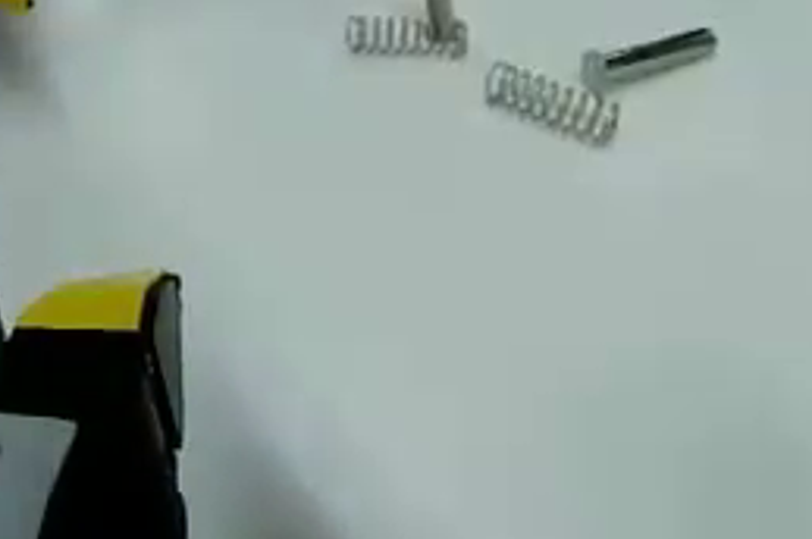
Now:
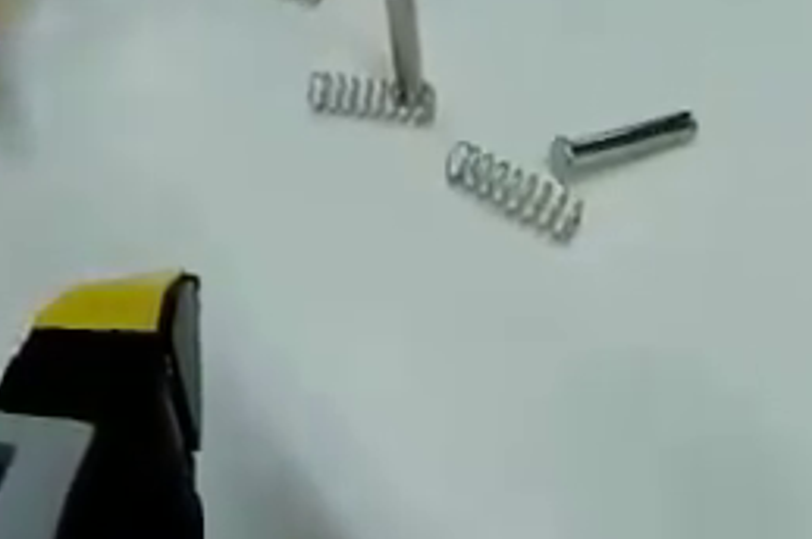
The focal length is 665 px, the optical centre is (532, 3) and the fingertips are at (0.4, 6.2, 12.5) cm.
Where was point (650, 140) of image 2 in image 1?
[676, 53]
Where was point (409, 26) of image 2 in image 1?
out of view
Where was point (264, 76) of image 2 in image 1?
[295, 32]
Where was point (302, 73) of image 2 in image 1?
[337, 22]
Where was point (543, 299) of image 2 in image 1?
[574, 221]
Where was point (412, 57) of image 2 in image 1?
out of view
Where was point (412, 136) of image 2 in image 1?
[448, 67]
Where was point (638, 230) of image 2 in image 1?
[670, 140]
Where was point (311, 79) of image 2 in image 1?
[348, 24]
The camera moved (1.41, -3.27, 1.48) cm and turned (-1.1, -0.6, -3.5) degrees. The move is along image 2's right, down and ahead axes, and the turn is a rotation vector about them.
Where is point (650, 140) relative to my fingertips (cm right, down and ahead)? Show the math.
In image 1: (676, 53)
Lens distortion: small
With the camera's turn undone = (676, 53) rotated by (1.1, 0.6, 3.5) degrees = (680, 49)
Parallax in y = 49 − 140 = -91 px
Pixels from centre = 49 − 3 = 46 px
Depth = (focal length × move down − pixels from centre × move ahead) / parallax = (665 × (-3.27) − 46 × 1.48) / (-91) = (-2174.55 − 68.08) / (-91) = -2242.63 / (-91) = 24.6 cm
Right of the camera ≈ 4.5 cm
Down from the camera ≈ 5.2 cm
Offset = (right, down, depth) − fingertips = (4.5, 5.2, 24.6) − (0.4, 6.2, 12.5) = (4.1, -1.0, 12.1) cm
Between the fingers? no
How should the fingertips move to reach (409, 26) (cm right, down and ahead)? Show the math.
In image 1: out of view, so can't triangulate
Estimated depth ≈ 25.3 cm
Right of the camera = (x − centre x) × depth / focal length = (409 − 532) × 25.3 / 665 = -4.7 cm
Down from the camera = (y − centre y) × depth / focal length = (26 − 3) × 25.3 / 665 = 0.9 cm
Offset = (right, down, depth) − fingertips = (-4.7, 0.9, 25.3) − (0.4, 6.2, 12.5) = (-5.1, -5.3, 12.8) cm
Between the fingers? no
